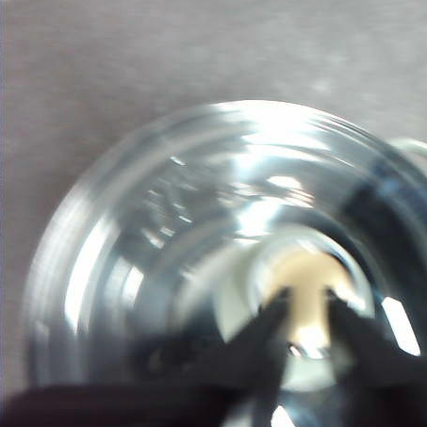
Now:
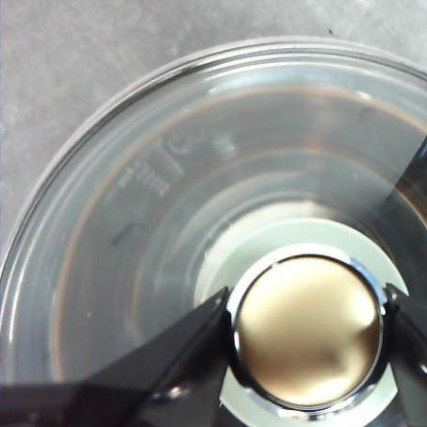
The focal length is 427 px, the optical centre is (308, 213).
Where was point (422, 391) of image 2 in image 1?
moved
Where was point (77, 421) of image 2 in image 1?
on the gripper
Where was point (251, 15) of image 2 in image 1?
[232, 90]
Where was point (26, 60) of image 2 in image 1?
[25, 105]
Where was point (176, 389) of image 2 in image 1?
moved
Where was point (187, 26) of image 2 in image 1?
[176, 93]
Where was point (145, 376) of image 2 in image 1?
on the gripper
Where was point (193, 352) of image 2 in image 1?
on the gripper
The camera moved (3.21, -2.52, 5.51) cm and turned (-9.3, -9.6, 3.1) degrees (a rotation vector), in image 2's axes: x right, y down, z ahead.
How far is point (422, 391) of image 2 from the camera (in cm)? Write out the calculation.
Match in image 1: it moved, so can't triangulate
Estimated depth ~ 11.3 cm
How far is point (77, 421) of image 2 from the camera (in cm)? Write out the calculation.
Match in image 1: it moves with the camera, so can't triangulate
Estimated depth ~ 7.1 cm
